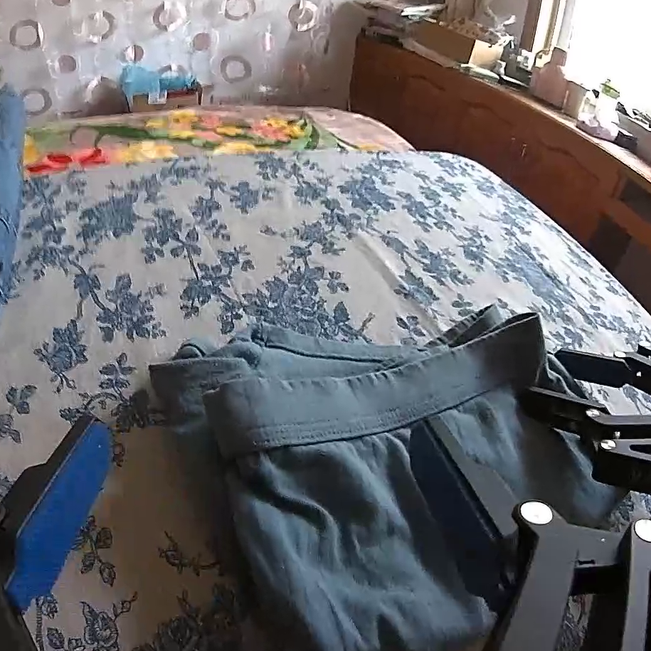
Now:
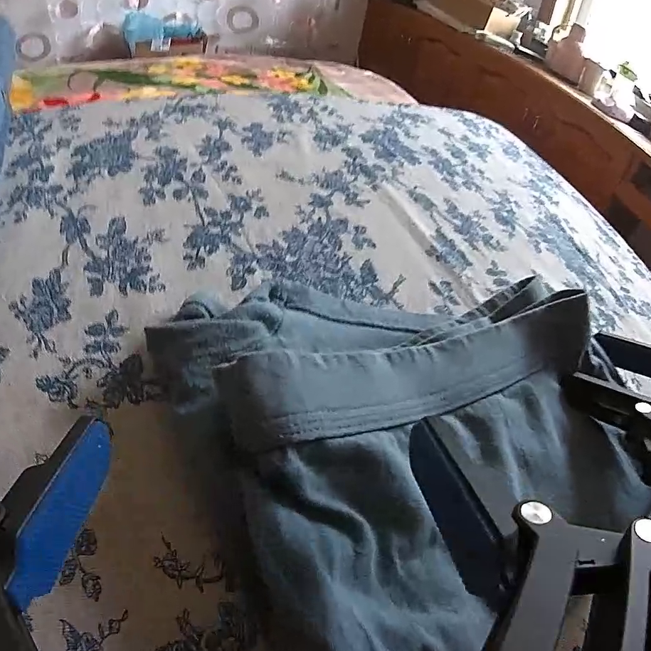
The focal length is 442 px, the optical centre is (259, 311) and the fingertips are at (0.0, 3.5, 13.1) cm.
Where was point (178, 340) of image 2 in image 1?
[176, 375]
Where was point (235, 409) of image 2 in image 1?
[217, 424]
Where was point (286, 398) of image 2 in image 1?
[257, 414]
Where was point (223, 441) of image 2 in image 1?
[214, 453]
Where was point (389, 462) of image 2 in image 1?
[347, 465]
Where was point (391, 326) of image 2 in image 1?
[359, 358]
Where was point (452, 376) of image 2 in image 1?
[410, 395]
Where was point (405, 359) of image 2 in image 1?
[365, 383]
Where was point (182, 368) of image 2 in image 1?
[179, 397]
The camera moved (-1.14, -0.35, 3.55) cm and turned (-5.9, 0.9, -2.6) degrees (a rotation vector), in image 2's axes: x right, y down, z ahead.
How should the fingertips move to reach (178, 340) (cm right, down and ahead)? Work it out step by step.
Same point in image 1: (176, 375)
Lens distortion: too large to triangulate
Depth ≈ 14.7 cm
Right of the camera = (x - centre x) × depth / focal length = (178 - 259) × 14.7 / 442 = -2.7 cm
Down from the camera = (y - centre y) × depth / focal length = (340 - 311) × 14.7 / 442 = 1.0 cm
From the fingertips = (right, down, depth) - fingertips = (-2.7, 1.0, 14.7) - (0.0, 3.5, 13.1) = (-2.7, -2.5, 1.6) cm
Between the fingers? no
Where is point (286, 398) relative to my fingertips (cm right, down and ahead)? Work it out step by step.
Same point in image 1: (257, 414)
Lens distortion: small
With the camera's turn undone = (257, 414) rotated by (5.9, -0.9, 2.6) degrees = (247, 367)
Shift in x = 247 - 286 = -39 px
Pixels from centre = 247 - 259 = -12 px
Depth = (focal length × move right - pixels from centre × move ahead) / shift = (442 × (-1.14) - (-12) × 3.55) / (-39) = (-503.88 - (-42.6)) / (-39) = -461.28 / (-39) = 11.8 cm
Right of the camera = (x - centre x) × depth / focal length = (286 - 259) × 11.8 / 442 = 0.7 cm
Down from the camera = (y - centre y) × depth / focal length = (398 - 311) × 11.8 / 442 = 2.3 cm
From the fingertips = (right, down, depth) - fingertips = (0.7, 2.3, 11.8) - (0.0, 3.5, 13.1) = (0.7, -1.2, -1.3) cm
Between the fingers? maybe
